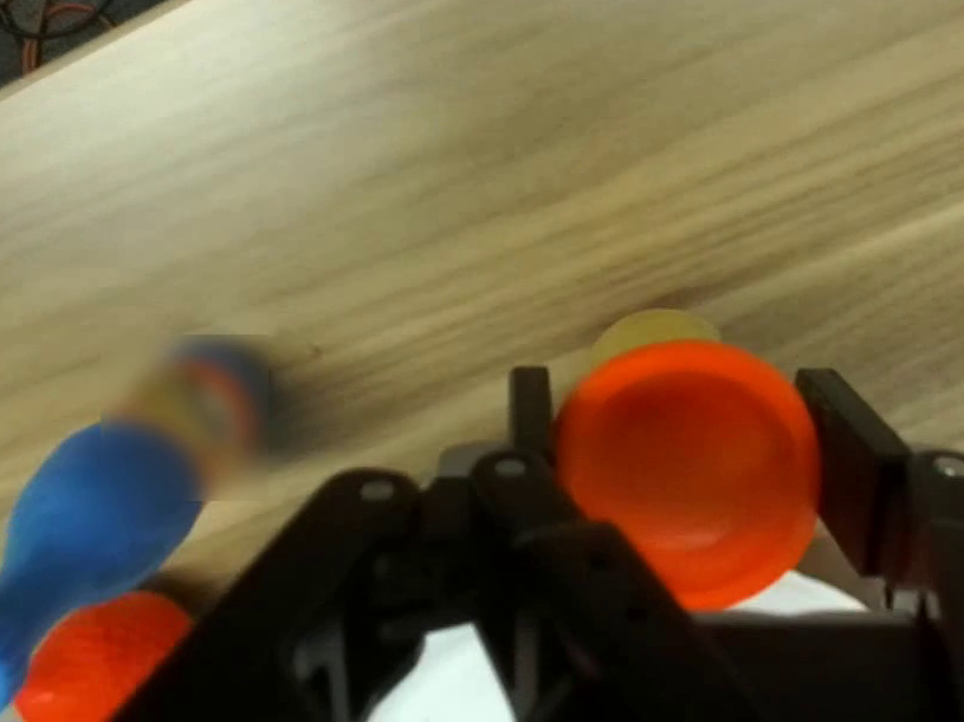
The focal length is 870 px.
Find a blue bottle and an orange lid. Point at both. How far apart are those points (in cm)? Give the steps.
Blue bottle: at (112, 495), depth ≈ 16.5 cm
Orange lid: at (685, 428), depth ≈ 15.7 cm
Gap in the image plane ≈ 10.8 cm
Depth gap = 16.5 - 15.7 = 0.8 cm
Distance = sqrt(gap in the image plane^2 + depth gap^2) = sqrt(10.8^2 + 0.8^2) = 10.8 cm
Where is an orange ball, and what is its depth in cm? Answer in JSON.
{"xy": [112, 641], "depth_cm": 22.3}
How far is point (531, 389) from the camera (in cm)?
15.3
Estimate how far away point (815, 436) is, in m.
0.155
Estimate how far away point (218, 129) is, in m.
0.215
